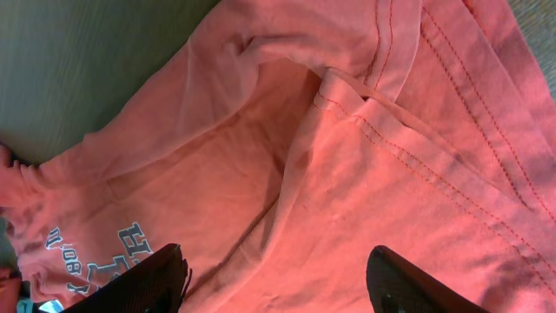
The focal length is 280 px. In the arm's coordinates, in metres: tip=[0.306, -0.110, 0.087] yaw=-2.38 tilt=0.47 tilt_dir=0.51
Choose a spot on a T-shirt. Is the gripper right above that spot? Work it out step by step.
T-shirt: at (336, 131)
Going straight down, the gripper lands at: (343, 169)
Offset right in the image ≈ -0.006 m
Offset up in the image ≈ 0.024 m
Image right, in the arm's axes = (cos(yaw), sin(yaw)) = (cos(-2.38), sin(-2.38)) = (-0.724, -0.690)
Image up, in the arm's axes = (-sin(yaw), cos(yaw)) = (0.690, -0.724)
Move = offset right * image right + offset up * image up = -0.006 * (-0.724, -0.690) + 0.024 * (0.690, -0.724) = (0.021, -0.013) m
New position = tip + move = (0.306, -0.110) + (0.021, -0.013) = (0.327, -0.123) m
Distance to move = sqrt(0.021^2 + (-0.013)^2) = 0.025 m
Lined up (within 0.02 m)? 0.025 >= 0.02, so no
